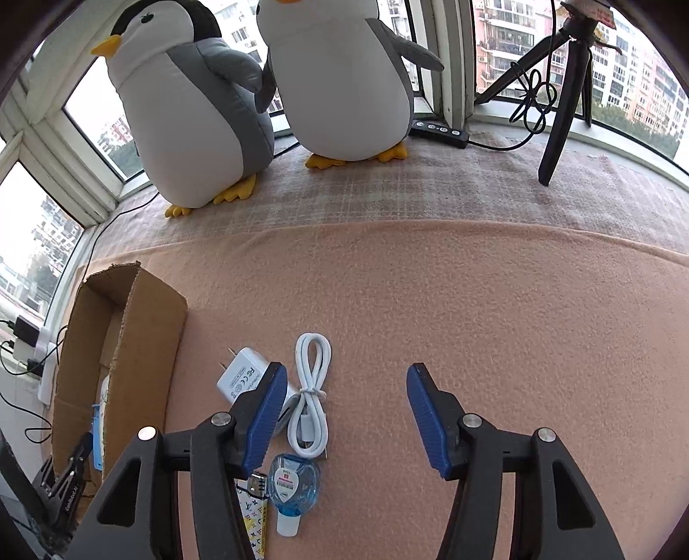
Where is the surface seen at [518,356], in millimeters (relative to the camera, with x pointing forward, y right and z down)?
(136, 106, 35)

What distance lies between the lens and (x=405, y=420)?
0.453 feet

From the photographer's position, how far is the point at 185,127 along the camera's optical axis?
7.41 inches

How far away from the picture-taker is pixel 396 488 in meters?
0.121

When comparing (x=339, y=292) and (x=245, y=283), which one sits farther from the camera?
(x=245, y=283)

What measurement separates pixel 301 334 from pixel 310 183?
156mm

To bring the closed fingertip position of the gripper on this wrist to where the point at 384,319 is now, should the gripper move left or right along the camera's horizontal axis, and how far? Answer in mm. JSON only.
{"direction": "right", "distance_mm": 23}

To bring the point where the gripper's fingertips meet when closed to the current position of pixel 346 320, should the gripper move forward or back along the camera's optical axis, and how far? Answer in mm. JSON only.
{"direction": "forward", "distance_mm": 44}

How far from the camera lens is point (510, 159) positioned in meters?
0.207

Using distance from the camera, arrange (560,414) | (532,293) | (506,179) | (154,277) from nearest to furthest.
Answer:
(560,414) < (532,293) < (154,277) < (506,179)

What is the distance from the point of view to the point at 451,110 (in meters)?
0.223

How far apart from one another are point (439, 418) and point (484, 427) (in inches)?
0.61

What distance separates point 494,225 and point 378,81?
150 mm

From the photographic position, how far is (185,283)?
8.97 inches

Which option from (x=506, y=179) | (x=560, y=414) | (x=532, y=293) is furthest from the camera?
(x=506, y=179)

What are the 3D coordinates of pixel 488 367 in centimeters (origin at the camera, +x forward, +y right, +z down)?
(13.9, 8.5, 4.0)

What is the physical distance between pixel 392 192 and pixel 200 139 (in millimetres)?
200

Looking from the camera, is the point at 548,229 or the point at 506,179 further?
the point at 506,179

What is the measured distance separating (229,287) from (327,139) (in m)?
0.162

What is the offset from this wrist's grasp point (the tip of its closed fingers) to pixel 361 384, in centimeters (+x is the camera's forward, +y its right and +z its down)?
(2.4, 0.8, 1.4)

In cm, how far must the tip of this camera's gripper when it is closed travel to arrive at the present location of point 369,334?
4.2

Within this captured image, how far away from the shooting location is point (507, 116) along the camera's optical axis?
222mm

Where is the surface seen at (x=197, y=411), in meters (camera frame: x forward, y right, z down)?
(0.167, -0.113, 0.085)

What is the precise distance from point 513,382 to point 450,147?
0.760 feet

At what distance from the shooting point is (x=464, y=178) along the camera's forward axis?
0.677ft

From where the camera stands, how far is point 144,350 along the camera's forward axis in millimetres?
154

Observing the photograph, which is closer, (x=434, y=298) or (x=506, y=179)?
(x=434, y=298)
